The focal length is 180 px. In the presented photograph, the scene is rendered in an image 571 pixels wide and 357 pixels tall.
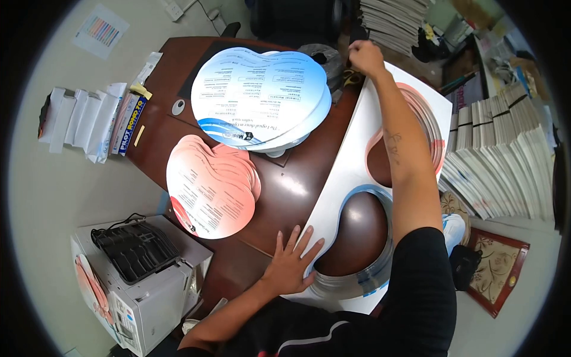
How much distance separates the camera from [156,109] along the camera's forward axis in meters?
0.62

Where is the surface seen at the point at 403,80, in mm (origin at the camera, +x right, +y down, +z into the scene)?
(315, -269, 366)

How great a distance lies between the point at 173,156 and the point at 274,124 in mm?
360

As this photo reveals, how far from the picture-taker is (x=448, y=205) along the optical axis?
71.4 cm

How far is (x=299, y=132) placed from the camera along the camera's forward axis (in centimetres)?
33.6

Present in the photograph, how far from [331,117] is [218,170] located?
374mm

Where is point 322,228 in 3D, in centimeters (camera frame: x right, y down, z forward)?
(8.2, 11.1, 39.4)

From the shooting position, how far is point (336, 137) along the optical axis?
56.1cm

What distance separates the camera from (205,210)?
0.46 m

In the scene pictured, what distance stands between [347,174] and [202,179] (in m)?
0.38

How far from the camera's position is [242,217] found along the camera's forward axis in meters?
0.45

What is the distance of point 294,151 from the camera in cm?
53.8

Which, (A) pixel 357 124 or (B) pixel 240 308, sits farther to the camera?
(A) pixel 357 124

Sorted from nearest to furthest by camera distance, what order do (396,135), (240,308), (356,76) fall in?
(396,135) < (240,308) < (356,76)

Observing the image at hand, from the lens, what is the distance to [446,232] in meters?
0.68

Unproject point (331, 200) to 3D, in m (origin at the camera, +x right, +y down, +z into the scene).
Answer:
(0.102, 0.048, 0.393)

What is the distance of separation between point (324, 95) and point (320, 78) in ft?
0.13

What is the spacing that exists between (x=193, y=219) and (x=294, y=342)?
40.6 centimetres

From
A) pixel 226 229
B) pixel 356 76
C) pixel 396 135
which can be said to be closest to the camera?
pixel 396 135

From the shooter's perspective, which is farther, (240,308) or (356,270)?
(356,270)

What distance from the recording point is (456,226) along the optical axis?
679mm

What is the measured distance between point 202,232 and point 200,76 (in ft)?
1.33
